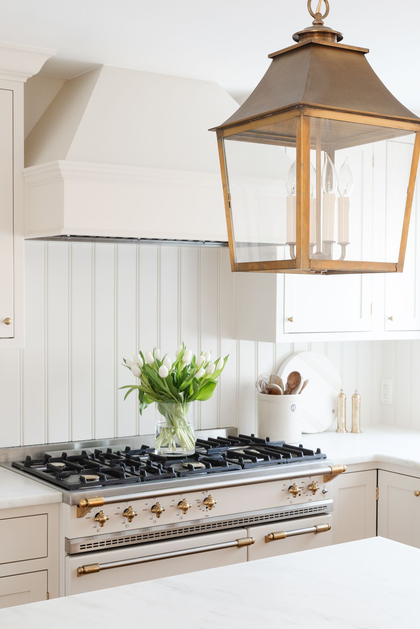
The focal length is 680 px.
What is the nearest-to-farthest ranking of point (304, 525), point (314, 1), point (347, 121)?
point (347, 121)
point (314, 1)
point (304, 525)

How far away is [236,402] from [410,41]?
1.86m

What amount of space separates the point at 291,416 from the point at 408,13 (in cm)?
182

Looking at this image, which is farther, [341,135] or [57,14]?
[57,14]

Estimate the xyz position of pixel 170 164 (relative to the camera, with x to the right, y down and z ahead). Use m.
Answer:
(-0.15, -0.58, 2.62)

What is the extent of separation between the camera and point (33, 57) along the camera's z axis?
101 inches

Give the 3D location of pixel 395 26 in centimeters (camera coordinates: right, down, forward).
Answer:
(63, -98, 230)

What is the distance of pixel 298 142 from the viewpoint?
3.35 ft

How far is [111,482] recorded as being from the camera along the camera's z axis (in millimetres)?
2398

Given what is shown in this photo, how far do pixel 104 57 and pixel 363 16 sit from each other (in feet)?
3.27

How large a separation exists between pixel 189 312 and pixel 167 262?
27cm

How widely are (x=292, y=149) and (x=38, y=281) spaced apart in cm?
205

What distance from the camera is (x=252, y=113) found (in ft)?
3.67

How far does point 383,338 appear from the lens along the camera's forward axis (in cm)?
344

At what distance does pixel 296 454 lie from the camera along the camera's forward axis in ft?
9.68

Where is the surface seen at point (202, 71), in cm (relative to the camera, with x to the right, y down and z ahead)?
(-3, -100, 279)

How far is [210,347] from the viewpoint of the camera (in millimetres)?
3387

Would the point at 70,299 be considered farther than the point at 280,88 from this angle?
Yes

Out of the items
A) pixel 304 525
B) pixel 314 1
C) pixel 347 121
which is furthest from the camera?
pixel 304 525

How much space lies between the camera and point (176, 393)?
277 centimetres

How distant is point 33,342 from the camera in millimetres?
2908

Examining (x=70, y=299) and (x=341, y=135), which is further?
(x=70, y=299)

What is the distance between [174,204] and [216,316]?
89cm
